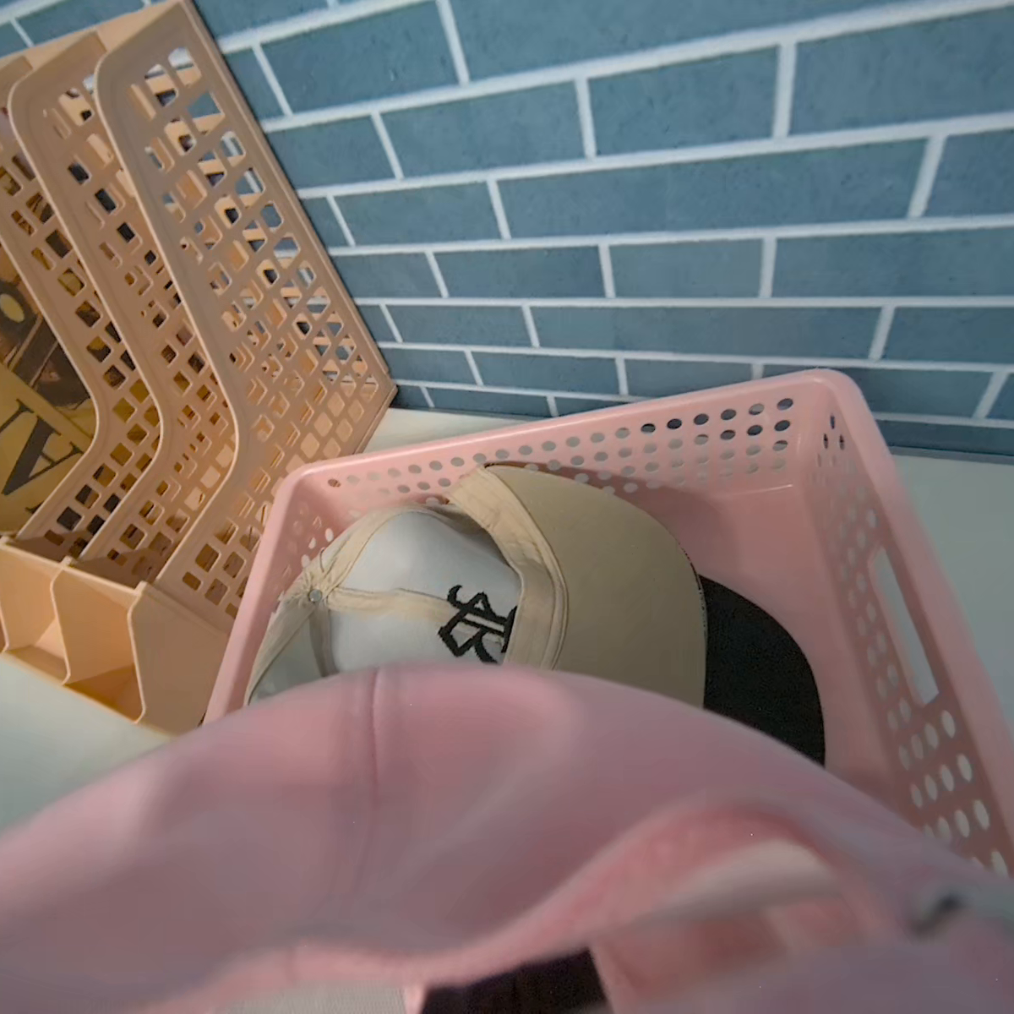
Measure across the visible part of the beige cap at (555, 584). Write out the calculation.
Real size ≈ 22.1 cm
Edge pixels: (294, 583), (700, 586)
Size in pixels = √((700 − 294)² + (586 − 583)²) = 406 px
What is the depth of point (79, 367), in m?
0.430
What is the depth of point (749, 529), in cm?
35.4
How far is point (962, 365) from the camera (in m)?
0.326
